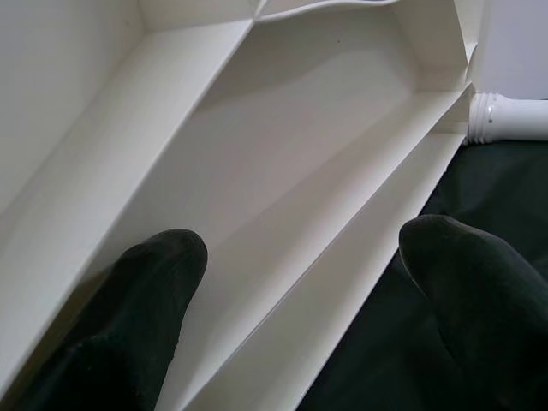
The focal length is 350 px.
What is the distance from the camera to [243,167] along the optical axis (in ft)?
0.401

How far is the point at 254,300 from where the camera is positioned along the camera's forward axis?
11.3cm

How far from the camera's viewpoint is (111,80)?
8.4cm

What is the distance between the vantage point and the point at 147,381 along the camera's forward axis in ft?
0.219

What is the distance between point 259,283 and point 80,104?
7.4 cm

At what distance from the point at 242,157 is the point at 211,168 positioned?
15 mm

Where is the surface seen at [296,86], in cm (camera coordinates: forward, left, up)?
(13.4, -0.9, 4.4)

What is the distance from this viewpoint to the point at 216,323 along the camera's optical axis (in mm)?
104

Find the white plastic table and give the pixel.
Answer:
[258, 171]

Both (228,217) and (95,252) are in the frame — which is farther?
(228,217)

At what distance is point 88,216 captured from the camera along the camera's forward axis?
67mm

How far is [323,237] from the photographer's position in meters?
0.135

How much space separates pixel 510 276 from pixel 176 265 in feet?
0.214

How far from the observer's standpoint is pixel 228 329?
0.344ft

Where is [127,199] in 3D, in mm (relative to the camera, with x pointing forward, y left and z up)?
(66, 28, 0)

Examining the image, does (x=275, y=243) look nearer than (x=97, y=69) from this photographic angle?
No

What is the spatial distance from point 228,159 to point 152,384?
69 mm
